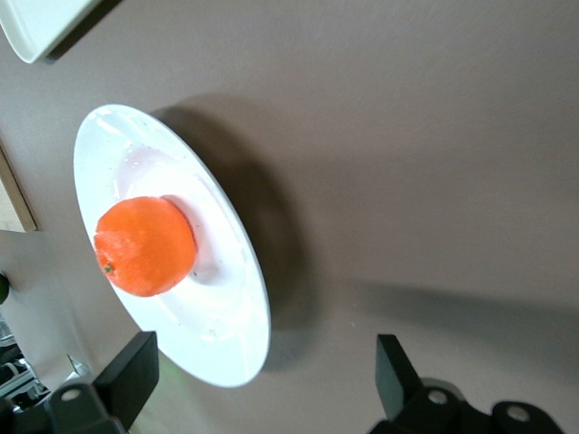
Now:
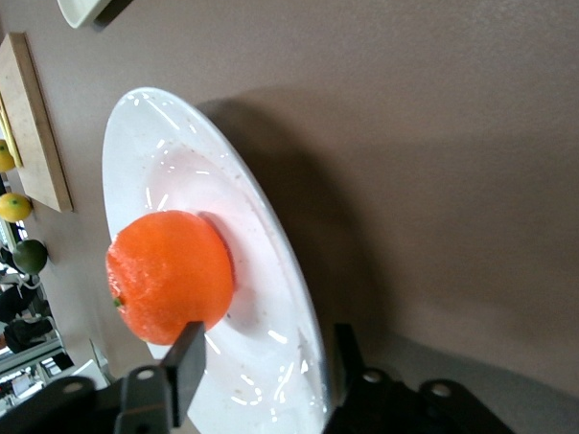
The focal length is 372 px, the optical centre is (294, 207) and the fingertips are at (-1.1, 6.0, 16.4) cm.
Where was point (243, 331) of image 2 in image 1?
[207, 283]
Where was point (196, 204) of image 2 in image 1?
[158, 188]
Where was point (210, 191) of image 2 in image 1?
[167, 176]
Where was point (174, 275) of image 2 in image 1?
[150, 238]
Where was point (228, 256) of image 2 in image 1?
[187, 224]
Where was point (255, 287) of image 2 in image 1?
[211, 244]
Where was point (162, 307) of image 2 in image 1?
[144, 262]
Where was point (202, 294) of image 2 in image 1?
[172, 250]
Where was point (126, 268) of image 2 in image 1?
[111, 239]
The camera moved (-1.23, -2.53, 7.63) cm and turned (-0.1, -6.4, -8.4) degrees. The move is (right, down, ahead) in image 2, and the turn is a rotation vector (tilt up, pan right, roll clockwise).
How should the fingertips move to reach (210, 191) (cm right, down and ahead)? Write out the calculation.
Match in image 1: (167, 176)
Lens distortion: small
With the camera's turn undone = (167, 176) rotated by (0.1, 6.4, 8.4) degrees = (217, 162)
Parallax in y = 162 − 191 = -29 px
Pixels from centre = 162 − 207 = -45 px
Depth = (focal length × move down − pixels from centre × move ahead) / parallax = (372 × (-2.53) − (-45) × 7.63) / (-29) = (-941.16 − (-343.35)) / (-29) = -597.81 / (-29) = 20.6 cm
Right of the camera = (x − centre x) × depth / focal length = (210 − 294) × 20.6 / 372 = -4.7 cm
Down from the camera = (y − centre y) × depth / focal length = (191 − 207) × 20.6 / 372 = -0.9 cm
Offset = (right, down, depth) − fingertips = (-4.7, -0.9, 20.6) − (-1.1, 6.0, 16.4) = (-3.6, -6.9, 4.2) cm
Between the fingers? no
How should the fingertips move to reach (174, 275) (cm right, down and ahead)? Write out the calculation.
Match in image 1: (150, 238)
Lens distortion: small
With the camera's turn undone = (150, 238) rotated by (0.1, 6.4, 8.4) degrees = (193, 219)
Parallax in y = 219 − 275 = -56 px
Pixels from centre = 219 − 207 = 12 px
Depth = (focal length × move down − pixels from centre × move ahead) / parallax = (372 × (-2.53) − 12 × 7.63) / (-56) = (-941.16 − 91.56) / (-56) = -1032.72 / (-56) = 18.4 cm
Right of the camera = (x − centre x) × depth / focal length = (174 − 294) × 18.4 / 372 = -5.9 cm
Down from the camera = (y − centre y) × depth / focal length = (275 − 207) × 18.4 / 372 = 3.4 cm
Offset = (right, down, depth) − fingertips = (-5.9, 3.4, 18.4) − (-1.1, 6.0, 16.4) = (-4.8, -2.6, 2.0) cm
Between the fingers? no
